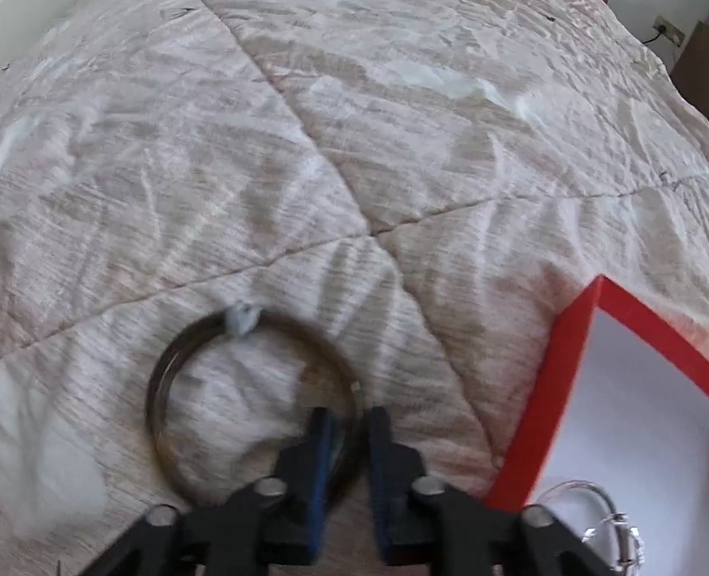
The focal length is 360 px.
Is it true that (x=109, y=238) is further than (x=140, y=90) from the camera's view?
No

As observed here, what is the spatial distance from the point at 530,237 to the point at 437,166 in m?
0.056

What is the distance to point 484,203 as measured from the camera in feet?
0.508

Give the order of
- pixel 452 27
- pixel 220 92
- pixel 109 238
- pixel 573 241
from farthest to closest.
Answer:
pixel 452 27 → pixel 220 92 → pixel 573 241 → pixel 109 238

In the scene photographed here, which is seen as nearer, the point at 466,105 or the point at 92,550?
the point at 92,550

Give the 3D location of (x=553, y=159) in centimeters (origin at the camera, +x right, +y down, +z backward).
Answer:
(12.3, -8.3, -18.9)

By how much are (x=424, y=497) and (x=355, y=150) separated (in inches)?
5.94

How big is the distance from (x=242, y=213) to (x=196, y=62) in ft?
0.574

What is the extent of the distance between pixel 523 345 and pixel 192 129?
0.633 ft

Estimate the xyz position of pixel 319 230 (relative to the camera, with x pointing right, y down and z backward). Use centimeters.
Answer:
(-1.4, -2.3, -14.1)

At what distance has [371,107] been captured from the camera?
0.622 ft

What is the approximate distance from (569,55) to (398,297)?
490mm

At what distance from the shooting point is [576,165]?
19.5 cm

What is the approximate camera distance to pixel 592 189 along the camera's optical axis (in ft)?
0.609

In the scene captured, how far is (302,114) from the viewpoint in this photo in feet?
0.593

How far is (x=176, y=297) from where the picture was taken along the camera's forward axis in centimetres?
12.2

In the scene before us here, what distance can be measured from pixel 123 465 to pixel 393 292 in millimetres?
114

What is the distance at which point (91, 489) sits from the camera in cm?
8.3

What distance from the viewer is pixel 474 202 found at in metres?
0.154

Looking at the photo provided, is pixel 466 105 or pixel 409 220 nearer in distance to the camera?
pixel 409 220

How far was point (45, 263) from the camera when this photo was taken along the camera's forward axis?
0.123 meters

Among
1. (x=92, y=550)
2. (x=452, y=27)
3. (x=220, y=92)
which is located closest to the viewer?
(x=92, y=550)

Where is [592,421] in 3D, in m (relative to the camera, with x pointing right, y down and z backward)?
(0.095, 0.050, -0.112)
